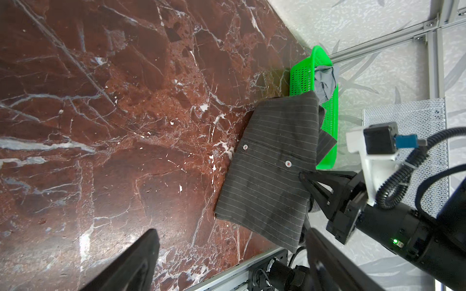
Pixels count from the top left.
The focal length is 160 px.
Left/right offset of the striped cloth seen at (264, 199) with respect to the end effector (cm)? 6.7 centimeters right
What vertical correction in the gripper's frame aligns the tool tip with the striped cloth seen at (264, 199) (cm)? 14.9 centimeters down
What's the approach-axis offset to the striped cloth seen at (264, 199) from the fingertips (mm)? 184 millimeters
